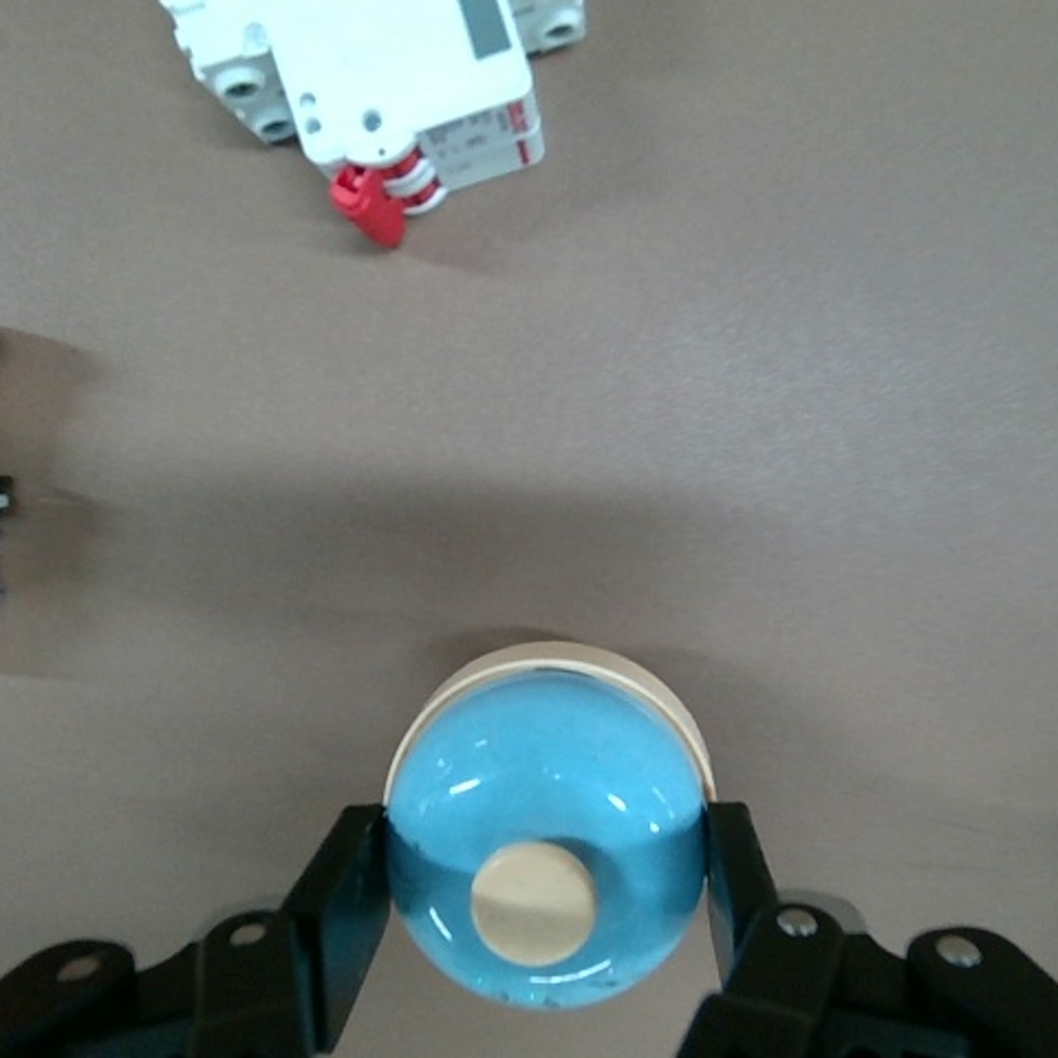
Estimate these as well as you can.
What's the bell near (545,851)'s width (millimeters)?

It measures about 52 mm.

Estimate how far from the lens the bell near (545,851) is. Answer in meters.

Somewhere near 0.13 m.

